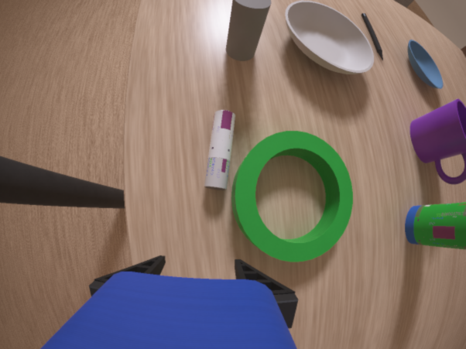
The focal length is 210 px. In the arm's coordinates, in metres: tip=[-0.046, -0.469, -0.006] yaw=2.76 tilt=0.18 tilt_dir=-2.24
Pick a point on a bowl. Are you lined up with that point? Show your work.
Bowl: at (329, 37)
Spot straight below the gripper: (201, 248)
Gap right in the image ≈ 0.153 m
Gap up in the image ≈ 0.255 m
Image right, in the arm's axes = (cos(yaw), sin(yaw)) = (cos(2.76), sin(2.76)) = (-0.928, 0.372)
Image up, in the arm's axes = (-sin(yaw), cos(yaw)) = (-0.372, -0.928)
Move = gap right × image right + gap up × image up = 0.153 × (-0.928, 0.372) + 0.255 × (-0.372, -0.928) = (-0.237, -0.180) m
Goal = tip + move = (-0.046, -0.469) + (-0.237, -0.180) = (-0.283, -0.649) m
Distance to move = √((-0.237)² + (-0.180)²) = 0.298 m
Lined up (within 0.02 m)? 0.298 ≥ 0.02, so no
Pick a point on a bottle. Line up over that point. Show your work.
Bottle: at (437, 225)
Spot straight below the gripper: (201, 248)
Gap right in the image ≈ 0.243 m
Gap up in the image ≈ 0.015 m
Image right, in the arm's axes = (cos(yaw), sin(yaw)) = (cos(2.76), sin(2.76)) = (-0.928, 0.372)
Image up, in the arm's axes = (-sin(yaw), cos(yaw)) = (-0.372, -0.928)
Move = gap right × image right + gap up × image up = 0.243 × (-0.928, 0.372) + 0.015 × (-0.372, -0.928) = (-0.231, 0.076) m
Goal = tip + move = (-0.046, -0.469) + (-0.231, 0.076) = (-0.277, -0.393) m
Distance to move = √((-0.231)² + 0.076²) = 0.243 m
Lined up before moving (within 0.02 m)? 0.243 ≥ 0.02, so no
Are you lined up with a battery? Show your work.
Battery: at (220, 150)
Spot straight below the gripper: (201, 248)
Gap right in the image ≈ 0.012 m
Gap up in the image ≈ 0.079 m
Image right, in the arm's axes = (cos(yaw), sin(yaw)) = (cos(2.76), sin(2.76)) = (-0.928, 0.372)
Image up, in the arm's axes = (-sin(yaw), cos(yaw)) = (-0.372, -0.928)
Move = gap right × image right + gap up × image up = 0.012 × (-0.928, 0.372) + 0.079 × (-0.372, -0.928) = (-0.041, -0.069) m
Goal = tip + move = (-0.046, -0.469) + (-0.041, -0.069) = (-0.087, -0.538) m
Distance to move = √((-0.041)² + (-0.069)²) = 0.080 m
Lined up (within 0.02 m)? 0.080 ≥ 0.02, so no
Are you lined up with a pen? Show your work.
Pen: at (372, 35)
Spot straight below the gripper: (201, 248)
Gap right in the image ≈ 0.250 m
Gap up in the image ≈ 0.302 m
Image right, in the arm's axes = (cos(yaw), sin(yaw)) = (cos(2.76), sin(2.76)) = (-0.928, 0.372)
Image up, in the arm's axes = (-sin(yaw), cos(yaw)) = (-0.372, -0.928)
Move = gap right × image right + gap up × image up = 0.250 × (-0.928, 0.372) + 0.302 × (-0.372, -0.928) = (-0.344, -0.187) m
Goal = tip + move = (-0.046, -0.469) + (-0.344, -0.187) = (-0.390, -0.656) m
Distance to move = √((-0.344)² + (-0.187)²) = 0.392 m
Lined up (within 0.02 m)? 0.392 ≥ 0.02, so no
